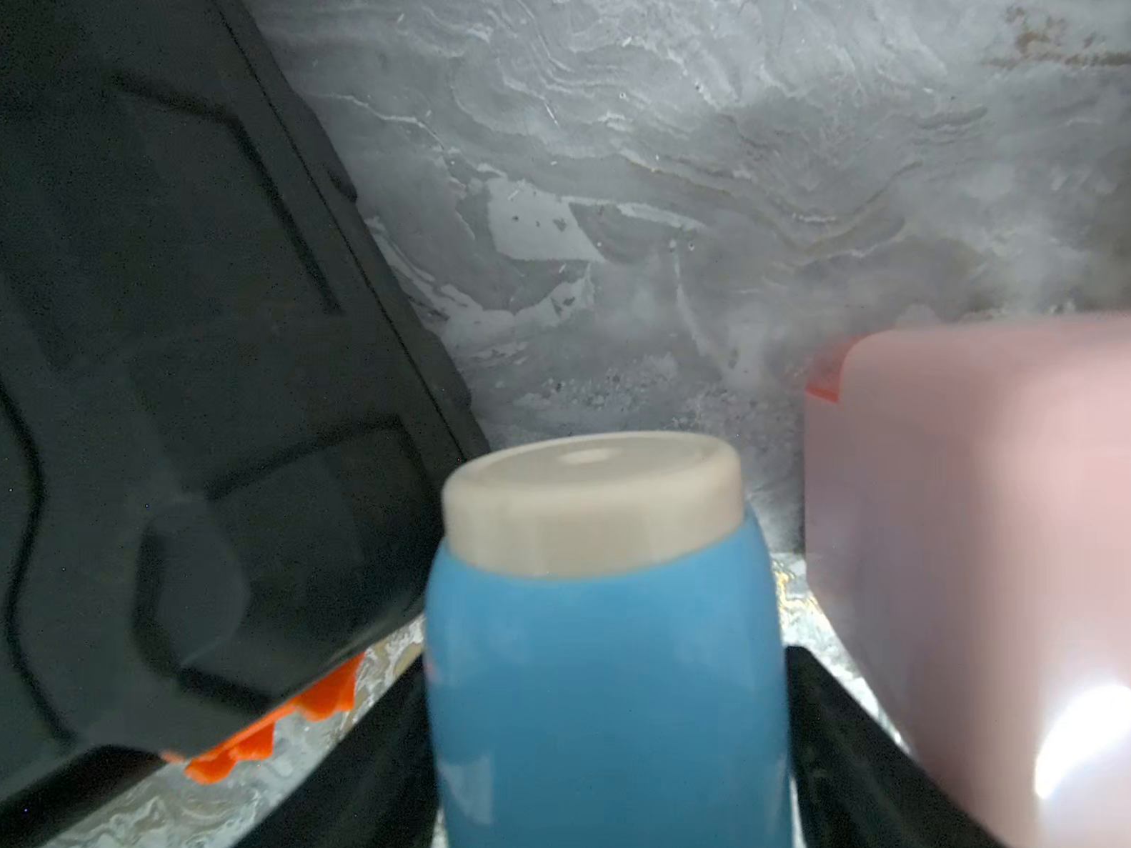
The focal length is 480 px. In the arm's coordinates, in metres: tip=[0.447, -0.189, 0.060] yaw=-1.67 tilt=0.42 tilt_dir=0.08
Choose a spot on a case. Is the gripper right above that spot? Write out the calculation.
Case: at (127, 371)
Going straight down, the gripper lands at: (629, 579)
Error right in the image ~ -0.063 m
Error up in the image ~ 0.057 m
Image right, in the arm's axes = (cos(yaw), sin(yaw)) = (cos(-1.67), sin(-1.67)) = (-0.099, -0.995)
Image up, in the arm's axes = (-sin(yaw), cos(yaw)) = (0.995, -0.099)
Move = error right * image right + error up * image up = -0.063 * (-0.099, -0.995) + 0.057 * (0.995, -0.099) = (0.063, 0.057) m
Goal = tip + move = (0.447, -0.189) + (0.063, 0.057) = (0.510, -0.132) m
Distance to move = sqrt(0.063**2 + 0.057**2) = 0.085 m
Lined up (within 0.02 m)? 0.085 >= 0.02, so no
